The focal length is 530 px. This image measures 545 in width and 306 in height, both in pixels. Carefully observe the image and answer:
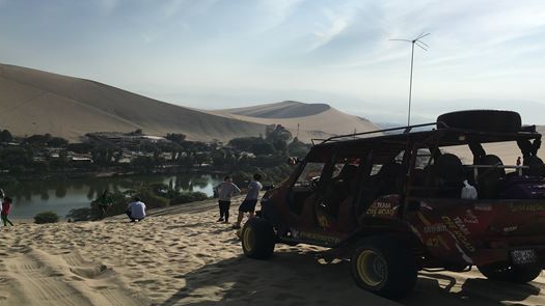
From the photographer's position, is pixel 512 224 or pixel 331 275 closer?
pixel 512 224

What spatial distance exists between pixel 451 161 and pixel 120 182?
73614 mm

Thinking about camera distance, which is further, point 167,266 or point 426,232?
point 167,266

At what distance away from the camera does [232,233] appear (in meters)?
12.1

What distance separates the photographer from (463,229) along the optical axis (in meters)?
5.30

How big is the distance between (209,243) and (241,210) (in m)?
2.63

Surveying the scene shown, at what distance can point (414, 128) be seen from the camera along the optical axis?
6128 millimetres

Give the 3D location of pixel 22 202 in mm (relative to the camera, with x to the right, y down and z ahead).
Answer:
(-25826, 5151, 55255)

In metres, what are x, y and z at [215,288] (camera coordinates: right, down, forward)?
(-0.71, 1.69, 6.55)

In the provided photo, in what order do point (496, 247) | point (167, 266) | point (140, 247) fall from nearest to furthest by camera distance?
point (496, 247)
point (167, 266)
point (140, 247)

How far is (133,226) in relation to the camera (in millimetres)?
13807

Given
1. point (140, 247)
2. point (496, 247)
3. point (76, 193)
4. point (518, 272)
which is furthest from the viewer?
point (76, 193)

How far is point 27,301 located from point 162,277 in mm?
1766

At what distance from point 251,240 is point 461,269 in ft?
11.5

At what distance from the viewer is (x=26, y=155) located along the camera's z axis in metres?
78.7

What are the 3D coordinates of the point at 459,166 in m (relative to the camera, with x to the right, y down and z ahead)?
(2.16, 0.16, 6.01)

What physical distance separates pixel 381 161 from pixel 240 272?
2.66 m

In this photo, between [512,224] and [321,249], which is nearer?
[512,224]

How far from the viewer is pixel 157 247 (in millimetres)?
9843

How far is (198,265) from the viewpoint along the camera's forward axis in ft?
26.6

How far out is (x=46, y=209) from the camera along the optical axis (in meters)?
50.2

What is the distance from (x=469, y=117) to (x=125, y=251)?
629cm

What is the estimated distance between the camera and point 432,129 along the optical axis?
6036 mm
